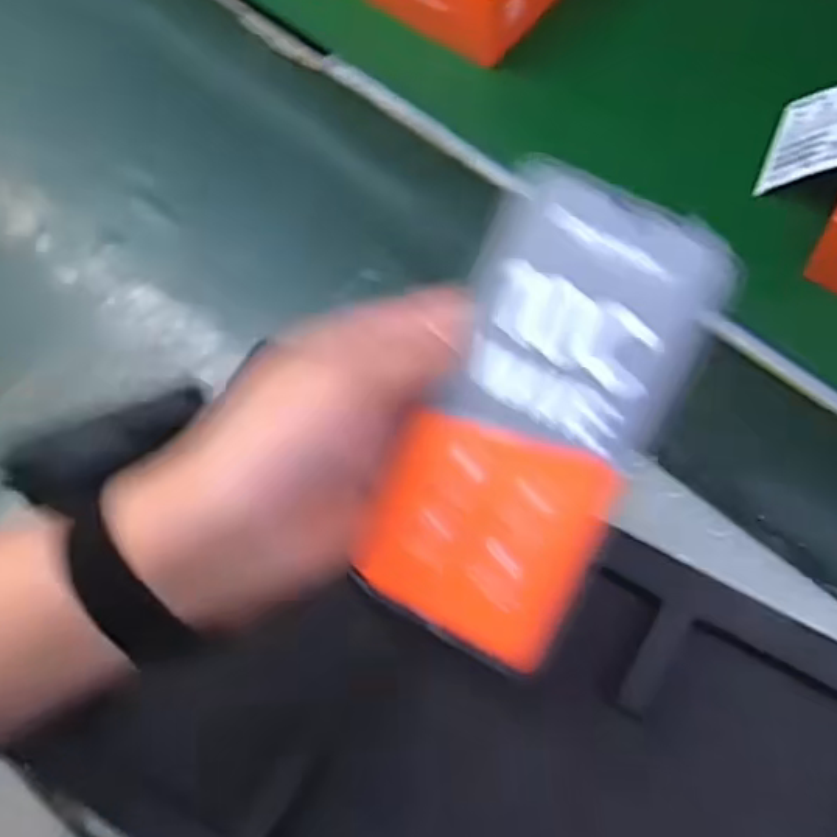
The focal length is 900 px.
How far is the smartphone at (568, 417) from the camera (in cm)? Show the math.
Edges: (643, 199), (428, 628)
Actual span across the line of sight ≈ 17.5 cm
Span in the image = √((643 - 428)² + (628 - 199)²) = 480 px
Depth = focal length × actual span / span in the image = 900 × 17.5 / 480 = 32.8 cm
